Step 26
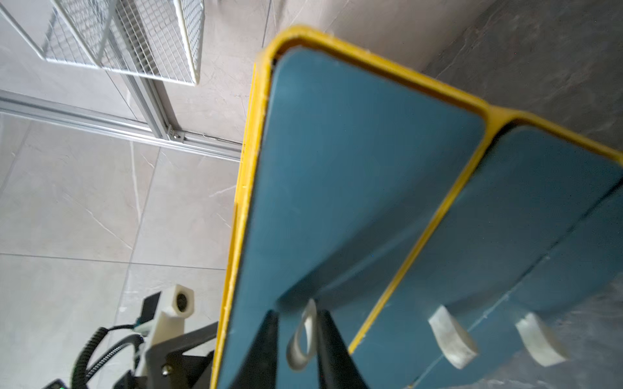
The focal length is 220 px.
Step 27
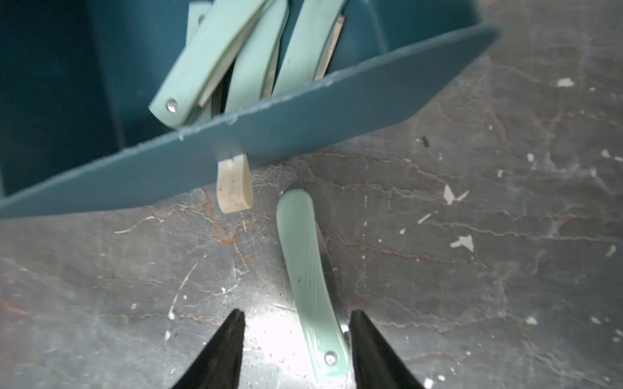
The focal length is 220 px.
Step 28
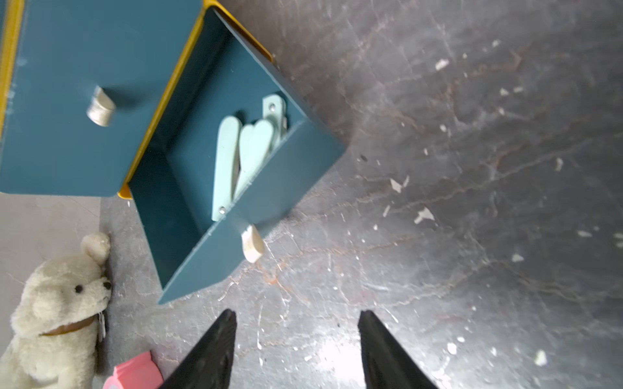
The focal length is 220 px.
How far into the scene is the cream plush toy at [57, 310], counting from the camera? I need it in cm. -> 32.6 centimetres
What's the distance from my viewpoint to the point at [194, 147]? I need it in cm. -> 26.5 centimetres
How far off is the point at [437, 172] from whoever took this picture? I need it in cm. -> 13.5 centimetres
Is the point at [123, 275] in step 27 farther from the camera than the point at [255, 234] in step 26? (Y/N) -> Y
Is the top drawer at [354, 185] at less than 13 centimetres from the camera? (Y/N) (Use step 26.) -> Y
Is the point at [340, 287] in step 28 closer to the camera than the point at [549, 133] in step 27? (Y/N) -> N
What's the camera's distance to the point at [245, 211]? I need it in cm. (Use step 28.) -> 14.6 centimetres
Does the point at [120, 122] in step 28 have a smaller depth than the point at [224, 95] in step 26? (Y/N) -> Y
